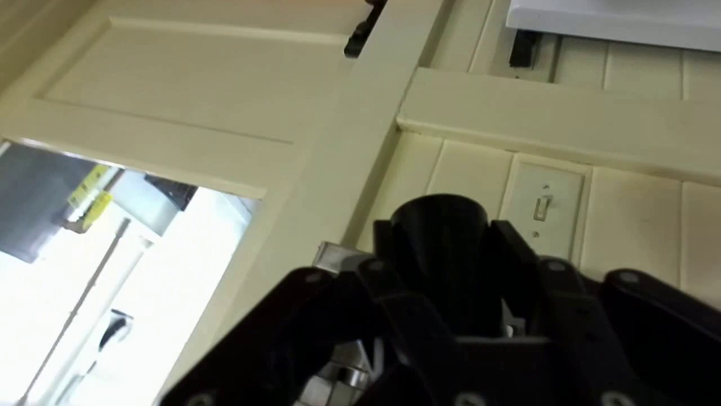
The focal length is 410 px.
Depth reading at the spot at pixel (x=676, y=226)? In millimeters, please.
401 mm.
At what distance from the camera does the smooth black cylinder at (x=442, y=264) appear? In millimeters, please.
149 mm.
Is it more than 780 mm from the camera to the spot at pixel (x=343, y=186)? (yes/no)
No.
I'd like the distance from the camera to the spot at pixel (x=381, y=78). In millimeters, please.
554 mm.
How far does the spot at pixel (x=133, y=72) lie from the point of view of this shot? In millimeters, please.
904 mm.
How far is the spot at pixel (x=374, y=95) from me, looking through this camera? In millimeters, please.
538 mm.
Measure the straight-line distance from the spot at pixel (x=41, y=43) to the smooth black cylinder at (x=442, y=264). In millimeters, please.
1195 mm.
